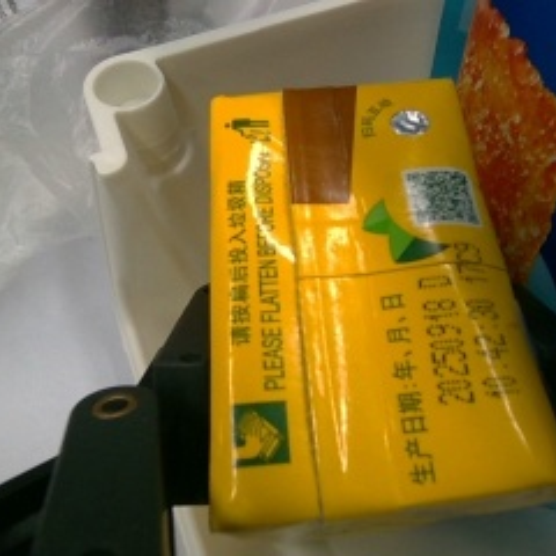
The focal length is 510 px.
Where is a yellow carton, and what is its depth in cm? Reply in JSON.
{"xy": [385, 422], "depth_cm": 6.7}
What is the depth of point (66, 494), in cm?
5.4
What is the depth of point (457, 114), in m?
0.087
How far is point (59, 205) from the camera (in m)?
0.157
